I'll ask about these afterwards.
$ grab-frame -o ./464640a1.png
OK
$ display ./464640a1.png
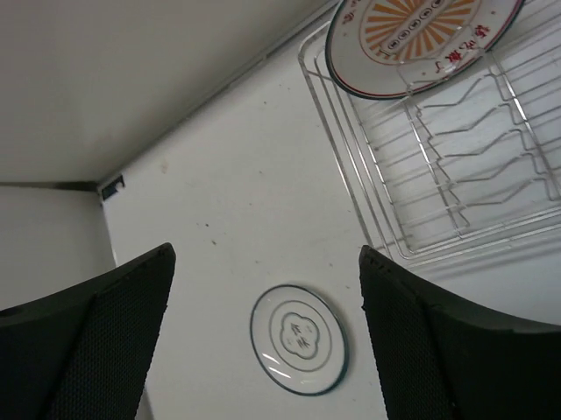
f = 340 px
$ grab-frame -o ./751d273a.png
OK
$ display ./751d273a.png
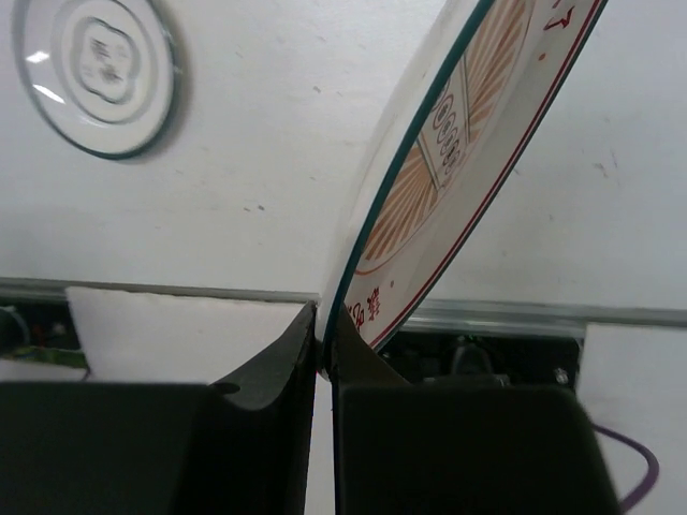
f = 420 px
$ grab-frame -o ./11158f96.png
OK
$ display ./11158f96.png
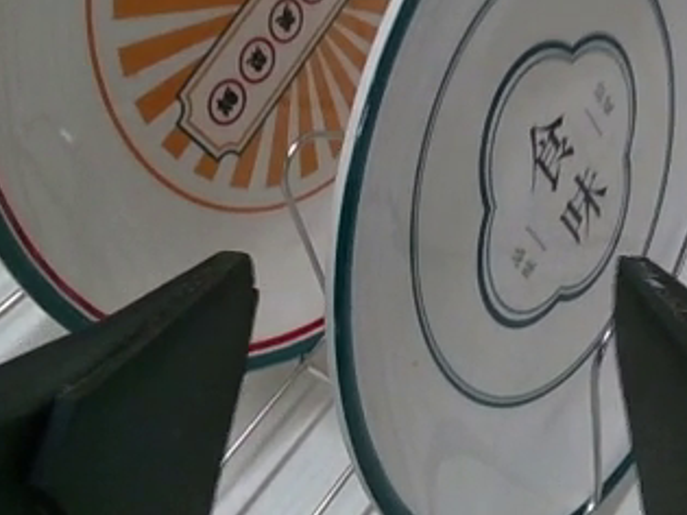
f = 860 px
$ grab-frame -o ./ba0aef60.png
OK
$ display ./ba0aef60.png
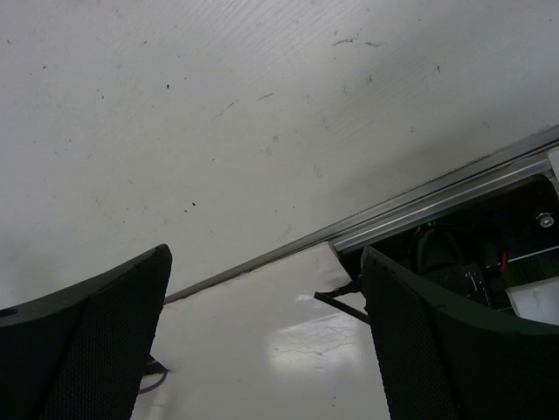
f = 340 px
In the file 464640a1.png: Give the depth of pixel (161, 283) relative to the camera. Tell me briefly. Depth: 0.134 m.
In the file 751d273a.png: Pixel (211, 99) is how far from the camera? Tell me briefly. About 0.416 m from the camera.
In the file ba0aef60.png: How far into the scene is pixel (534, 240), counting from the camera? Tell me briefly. 0.303 m or so.
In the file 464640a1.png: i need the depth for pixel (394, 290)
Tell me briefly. I'd estimate 0.104 m.
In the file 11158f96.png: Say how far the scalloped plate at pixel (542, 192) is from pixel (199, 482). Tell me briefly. I'd say 0.109 m.
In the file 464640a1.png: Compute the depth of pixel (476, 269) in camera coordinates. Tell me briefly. Estimated at 0.429 m.
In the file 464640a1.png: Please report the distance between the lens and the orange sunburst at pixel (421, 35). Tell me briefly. Somewhere near 0.384 m.
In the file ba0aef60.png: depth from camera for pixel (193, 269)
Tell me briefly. It's about 0.459 m away.
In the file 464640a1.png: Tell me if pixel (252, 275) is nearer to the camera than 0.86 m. yes
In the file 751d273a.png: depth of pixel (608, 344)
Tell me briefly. 0.395 m from the camera.
